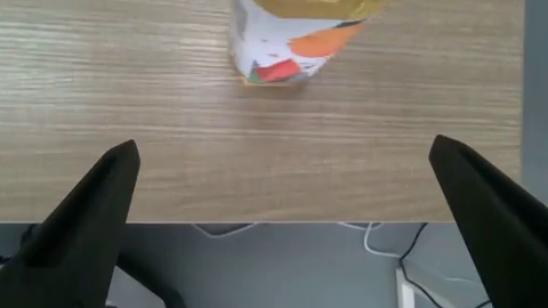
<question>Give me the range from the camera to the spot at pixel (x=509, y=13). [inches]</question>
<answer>12.9 inches.</answer>
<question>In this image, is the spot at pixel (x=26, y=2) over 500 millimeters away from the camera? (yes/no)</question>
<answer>No.</answer>
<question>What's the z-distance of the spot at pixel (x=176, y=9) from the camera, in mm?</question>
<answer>261 millimeters.</answer>
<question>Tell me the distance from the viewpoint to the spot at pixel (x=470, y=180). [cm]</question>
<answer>10.4 centimeters.</answer>
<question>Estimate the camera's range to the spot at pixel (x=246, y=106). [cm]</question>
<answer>27.1 centimeters.</answer>
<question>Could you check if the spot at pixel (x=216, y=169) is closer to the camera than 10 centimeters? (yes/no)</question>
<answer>No.</answer>
